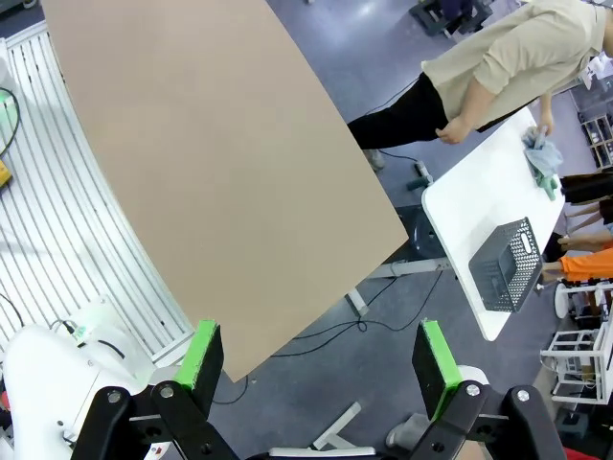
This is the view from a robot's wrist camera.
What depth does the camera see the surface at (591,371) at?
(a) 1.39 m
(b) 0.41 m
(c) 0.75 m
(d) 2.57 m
(d) 2.57 m
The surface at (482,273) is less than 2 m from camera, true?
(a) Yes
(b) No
(a) Yes
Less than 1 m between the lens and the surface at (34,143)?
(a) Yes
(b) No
(a) Yes
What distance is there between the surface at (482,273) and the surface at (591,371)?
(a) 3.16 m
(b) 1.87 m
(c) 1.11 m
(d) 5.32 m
(a) 3.16 m
